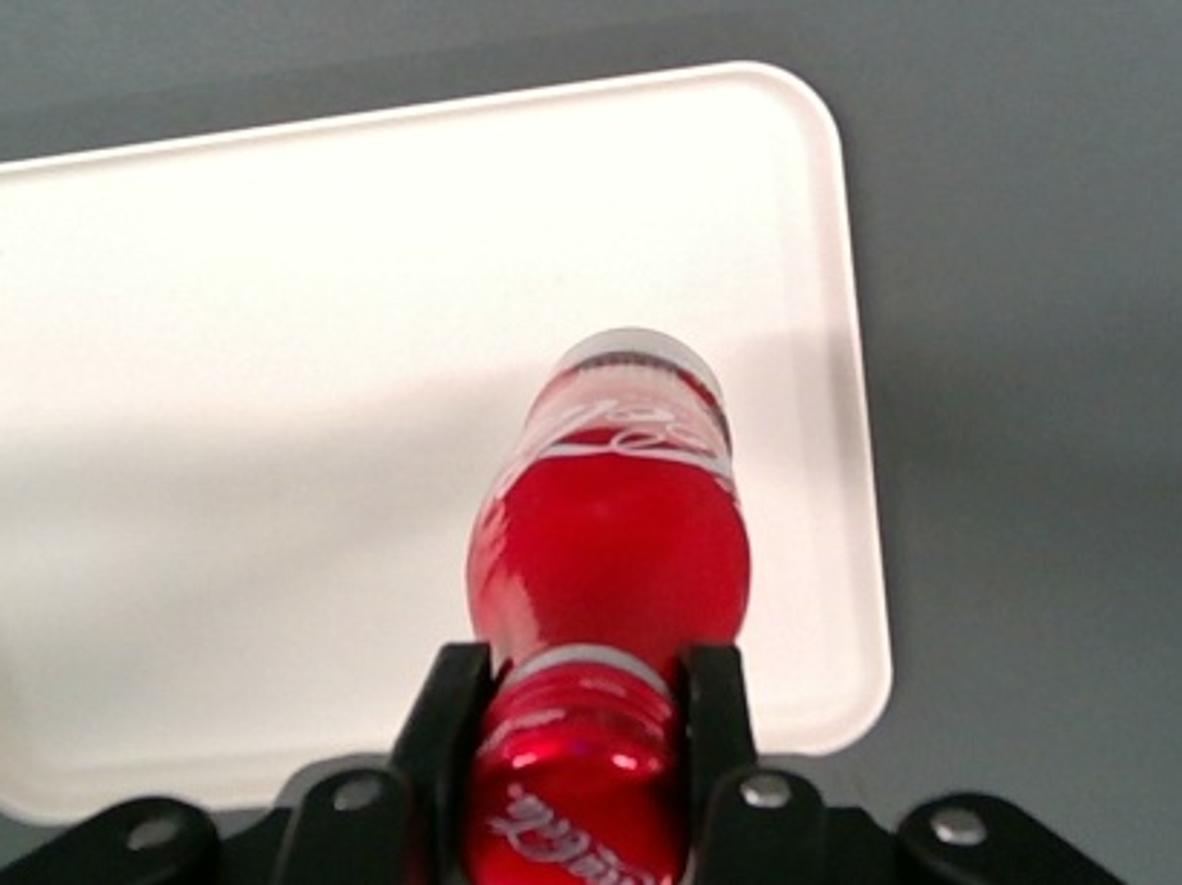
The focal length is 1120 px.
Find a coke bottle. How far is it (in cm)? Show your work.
Pixel: (609, 566)
Endpoints: (476, 632), (732, 635)
Span in pixels = sqrt((732 - 476)^2 + (635 - 632)^2) = 256 px
Real span: about 4.0 cm
Depth = focal length * real span / span in pixels = 1120 * 4.0 / 256 = 17.5 cm
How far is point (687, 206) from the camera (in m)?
0.408
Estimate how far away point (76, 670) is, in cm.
45.1
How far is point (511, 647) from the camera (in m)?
0.158
